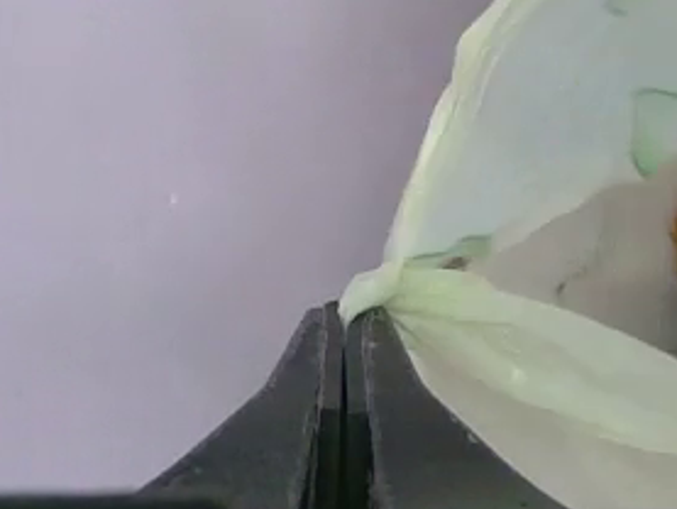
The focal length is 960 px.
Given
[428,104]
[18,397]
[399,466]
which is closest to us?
[399,466]

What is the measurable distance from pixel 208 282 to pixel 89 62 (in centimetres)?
14.3

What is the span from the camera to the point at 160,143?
441 mm

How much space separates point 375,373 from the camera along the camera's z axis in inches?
4.52

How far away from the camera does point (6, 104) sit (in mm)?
384

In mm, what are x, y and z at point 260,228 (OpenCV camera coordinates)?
(-41, -14, 507)

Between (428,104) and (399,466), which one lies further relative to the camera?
(428,104)

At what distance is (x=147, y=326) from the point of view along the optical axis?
19.14 inches

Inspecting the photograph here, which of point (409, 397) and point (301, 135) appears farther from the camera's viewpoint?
point (301, 135)

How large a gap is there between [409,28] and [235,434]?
0.445m

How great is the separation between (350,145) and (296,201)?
0.043 m

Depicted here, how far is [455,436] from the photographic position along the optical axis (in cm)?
9.5

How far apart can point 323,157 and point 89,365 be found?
0.529 ft

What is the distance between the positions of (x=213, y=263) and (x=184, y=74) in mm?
107

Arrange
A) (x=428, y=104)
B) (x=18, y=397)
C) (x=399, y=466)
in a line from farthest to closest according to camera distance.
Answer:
(x=428, y=104) > (x=18, y=397) > (x=399, y=466)

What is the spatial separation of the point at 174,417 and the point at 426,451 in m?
0.453

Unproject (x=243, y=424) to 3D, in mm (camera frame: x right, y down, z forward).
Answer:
(-10, 17, 99)

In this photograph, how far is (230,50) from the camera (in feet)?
1.456

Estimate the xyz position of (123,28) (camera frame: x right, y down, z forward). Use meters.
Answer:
(-0.091, -0.096, 0.402)

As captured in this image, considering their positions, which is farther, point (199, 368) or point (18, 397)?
point (199, 368)

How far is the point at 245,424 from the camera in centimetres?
9.9

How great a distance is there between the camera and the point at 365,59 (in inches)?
19.85

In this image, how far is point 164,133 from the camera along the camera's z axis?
1.446 ft
